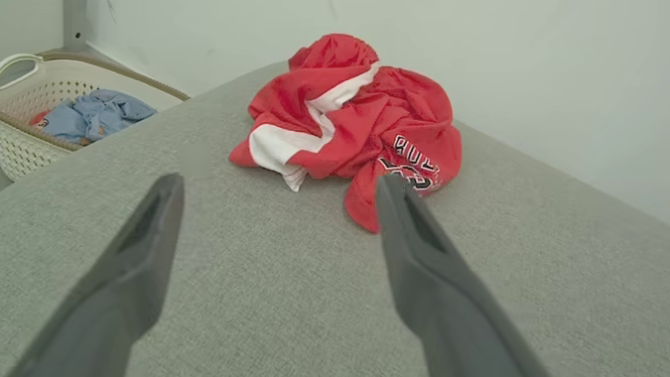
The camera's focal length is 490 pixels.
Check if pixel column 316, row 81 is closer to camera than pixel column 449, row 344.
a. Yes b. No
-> b. No
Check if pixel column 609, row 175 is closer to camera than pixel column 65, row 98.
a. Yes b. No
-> a. Yes
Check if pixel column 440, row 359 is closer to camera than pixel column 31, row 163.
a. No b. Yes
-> b. Yes
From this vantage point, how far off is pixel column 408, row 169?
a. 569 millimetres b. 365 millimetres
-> b. 365 millimetres
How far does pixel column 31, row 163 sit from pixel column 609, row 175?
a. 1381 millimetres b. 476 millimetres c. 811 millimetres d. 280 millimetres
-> c. 811 millimetres
